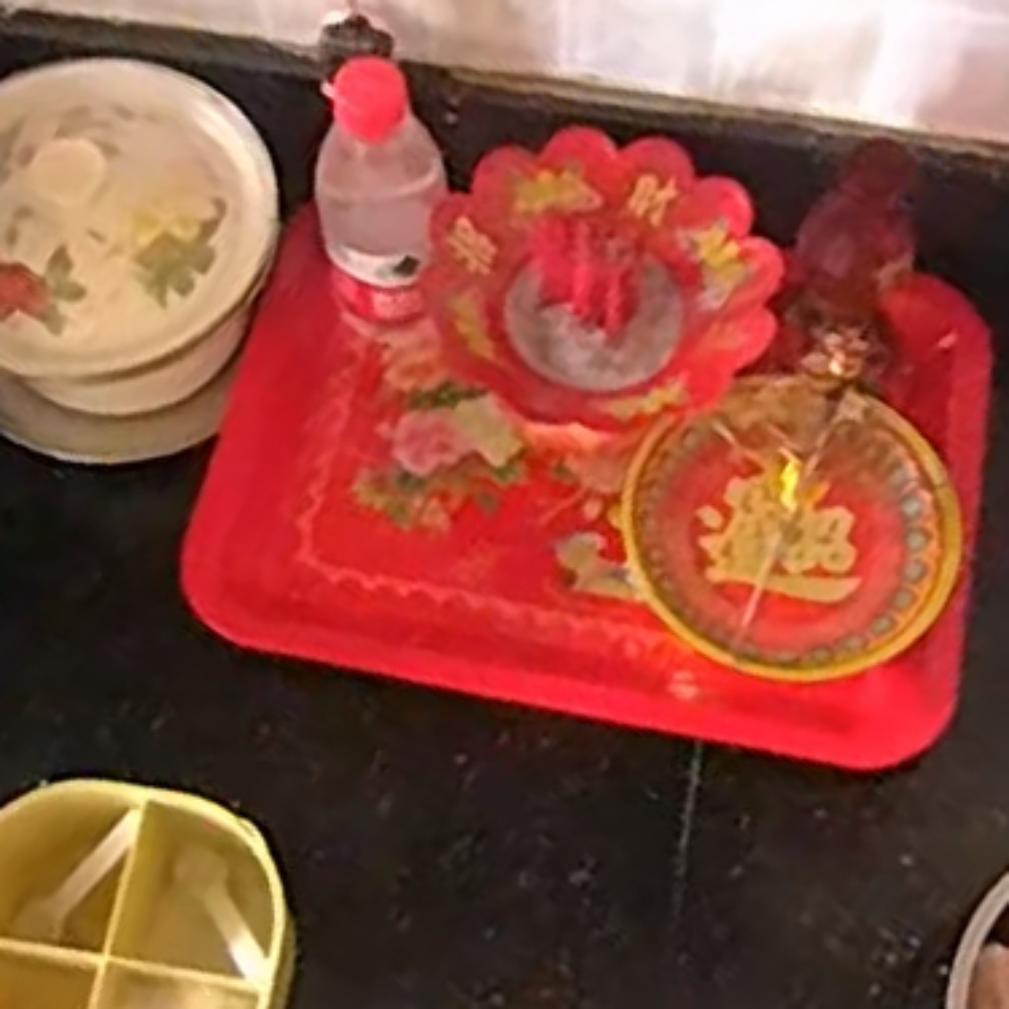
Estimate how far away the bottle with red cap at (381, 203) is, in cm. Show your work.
Edge pixels: (381, 56), (381, 319)
Physical span ≈ 12.7 cm
Apparent span = 319 − 56 = 263 px
Focal length ≈ 1600 px
Distance from the camera = focal length × physical span / apparent span = 1600 × 12.7 / 263 = 77.3 cm
